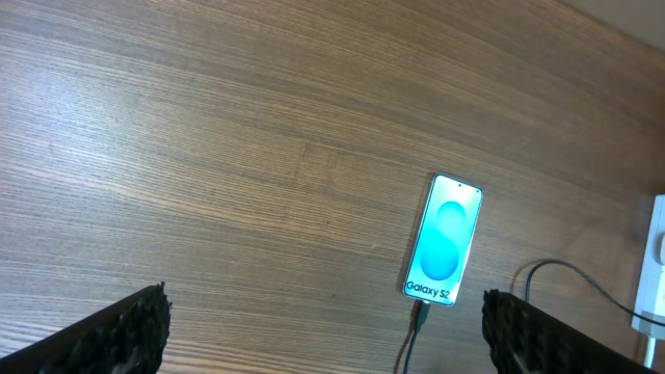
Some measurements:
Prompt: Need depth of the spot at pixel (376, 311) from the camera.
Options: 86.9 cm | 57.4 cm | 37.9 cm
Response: 37.9 cm

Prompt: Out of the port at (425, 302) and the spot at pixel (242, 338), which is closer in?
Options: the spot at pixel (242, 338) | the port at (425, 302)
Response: the spot at pixel (242, 338)

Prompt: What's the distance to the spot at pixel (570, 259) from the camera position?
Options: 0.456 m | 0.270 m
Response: 0.456 m

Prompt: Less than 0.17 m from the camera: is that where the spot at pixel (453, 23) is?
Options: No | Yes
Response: No

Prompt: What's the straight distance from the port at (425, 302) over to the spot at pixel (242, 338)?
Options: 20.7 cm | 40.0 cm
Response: 20.7 cm

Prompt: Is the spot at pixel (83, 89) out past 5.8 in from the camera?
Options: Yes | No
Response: Yes

